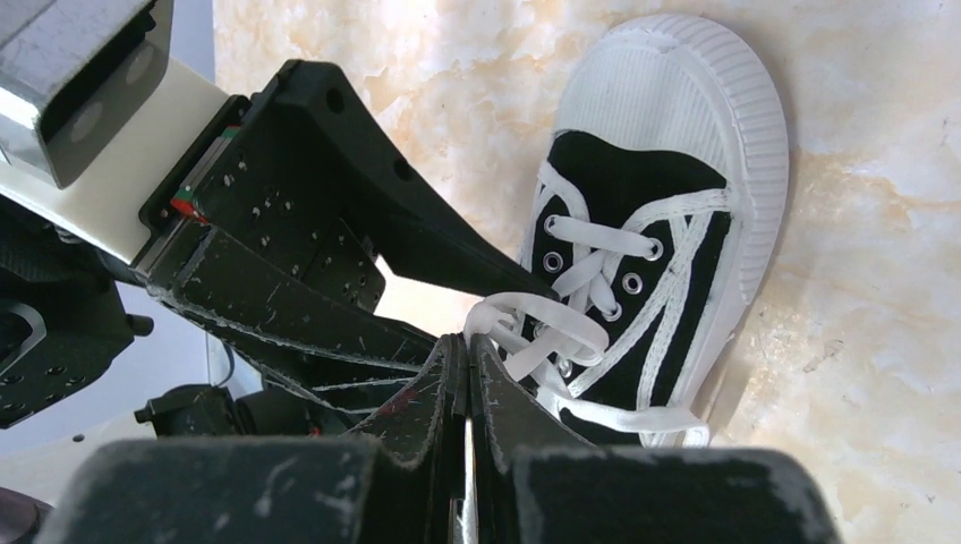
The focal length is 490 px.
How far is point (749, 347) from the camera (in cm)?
20.7
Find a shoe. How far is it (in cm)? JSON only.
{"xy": [662, 178], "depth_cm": 18.1}
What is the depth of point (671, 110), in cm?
17.4
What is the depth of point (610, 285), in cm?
20.0
